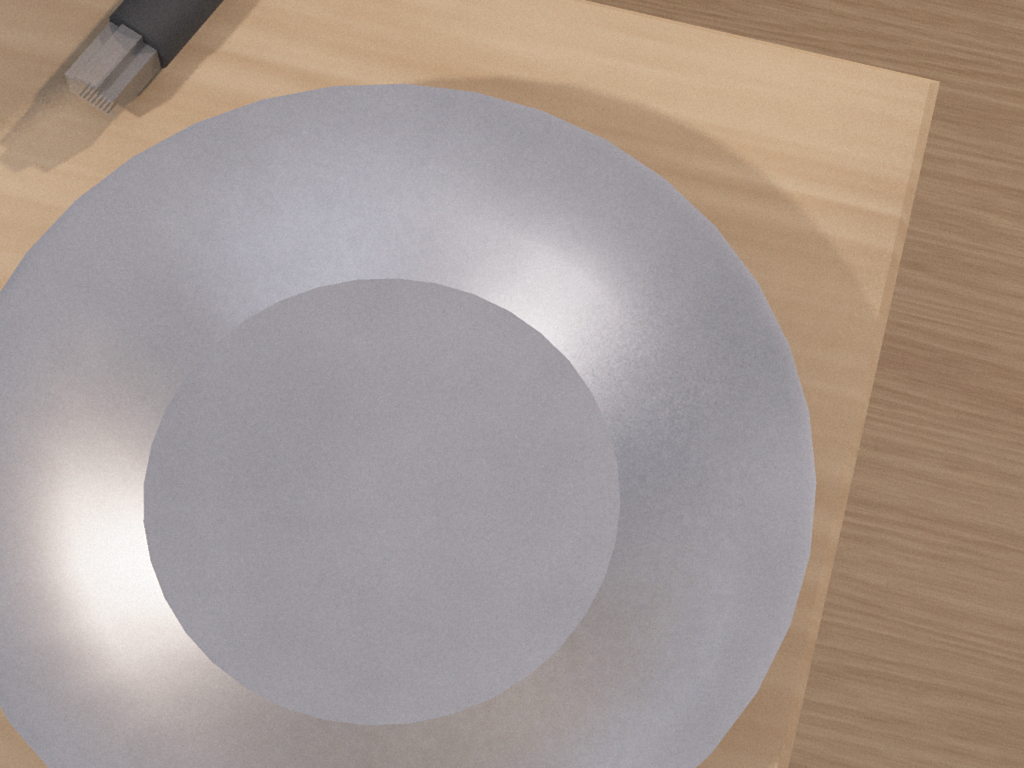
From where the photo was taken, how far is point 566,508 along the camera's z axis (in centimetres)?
45.5

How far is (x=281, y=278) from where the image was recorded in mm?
471

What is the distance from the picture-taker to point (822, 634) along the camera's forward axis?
125.9cm

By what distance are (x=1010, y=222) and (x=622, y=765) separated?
976mm

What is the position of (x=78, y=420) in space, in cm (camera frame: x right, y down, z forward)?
(-8.0, 0.7, 45.4)

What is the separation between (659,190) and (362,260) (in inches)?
2.31

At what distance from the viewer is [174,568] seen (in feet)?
1.474

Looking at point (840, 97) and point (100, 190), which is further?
point (840, 97)

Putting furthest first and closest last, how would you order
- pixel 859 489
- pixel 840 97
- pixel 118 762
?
pixel 859 489
pixel 840 97
pixel 118 762

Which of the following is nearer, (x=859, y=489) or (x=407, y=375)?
(x=407, y=375)

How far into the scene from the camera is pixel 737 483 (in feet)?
1.465

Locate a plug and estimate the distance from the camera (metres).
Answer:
(134, 50), 0.484 metres

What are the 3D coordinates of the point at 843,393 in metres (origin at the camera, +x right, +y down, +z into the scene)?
(0.063, 0.002, 0.469)

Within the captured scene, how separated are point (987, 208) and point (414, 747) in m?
0.977

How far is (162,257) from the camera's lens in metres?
0.465

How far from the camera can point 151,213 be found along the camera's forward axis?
46.5 centimetres

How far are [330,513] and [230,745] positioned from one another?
0.048 meters

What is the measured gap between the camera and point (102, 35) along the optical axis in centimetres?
48.6
